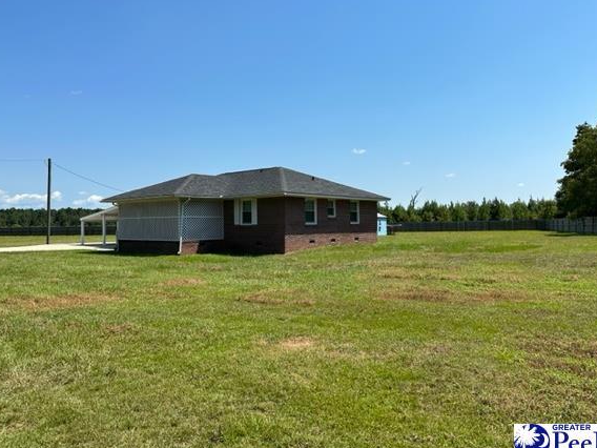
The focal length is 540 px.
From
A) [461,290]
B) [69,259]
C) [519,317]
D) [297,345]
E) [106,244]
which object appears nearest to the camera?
[297,345]

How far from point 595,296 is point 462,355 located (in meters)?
5.12

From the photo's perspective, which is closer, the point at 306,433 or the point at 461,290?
the point at 306,433

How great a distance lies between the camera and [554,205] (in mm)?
63893

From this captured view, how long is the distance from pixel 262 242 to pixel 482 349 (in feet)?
62.8

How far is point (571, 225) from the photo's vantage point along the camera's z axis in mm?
48475

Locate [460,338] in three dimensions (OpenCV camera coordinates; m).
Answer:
(1.92, 1.35, 6.39)

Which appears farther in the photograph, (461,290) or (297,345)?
(461,290)

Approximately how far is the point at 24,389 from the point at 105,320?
2973 millimetres

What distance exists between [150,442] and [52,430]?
829 mm

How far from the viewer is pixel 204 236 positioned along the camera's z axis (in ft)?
83.0

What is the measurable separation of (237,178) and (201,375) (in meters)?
24.2

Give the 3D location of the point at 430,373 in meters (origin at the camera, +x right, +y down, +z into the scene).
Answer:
(1.21, 1.37, 4.98)

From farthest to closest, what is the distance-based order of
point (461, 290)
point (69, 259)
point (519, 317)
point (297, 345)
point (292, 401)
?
point (69, 259)
point (461, 290)
point (519, 317)
point (297, 345)
point (292, 401)

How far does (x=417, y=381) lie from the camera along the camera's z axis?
15.7 ft

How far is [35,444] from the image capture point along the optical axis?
377 cm

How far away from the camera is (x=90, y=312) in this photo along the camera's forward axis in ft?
28.4

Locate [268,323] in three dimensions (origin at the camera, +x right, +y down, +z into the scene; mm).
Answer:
(-413, 1373, 7532)

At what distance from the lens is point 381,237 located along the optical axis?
38.6m

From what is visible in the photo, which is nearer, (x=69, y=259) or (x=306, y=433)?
(x=306, y=433)

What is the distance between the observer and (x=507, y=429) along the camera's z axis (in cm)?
376

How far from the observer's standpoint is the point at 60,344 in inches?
258

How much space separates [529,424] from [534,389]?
79 centimetres
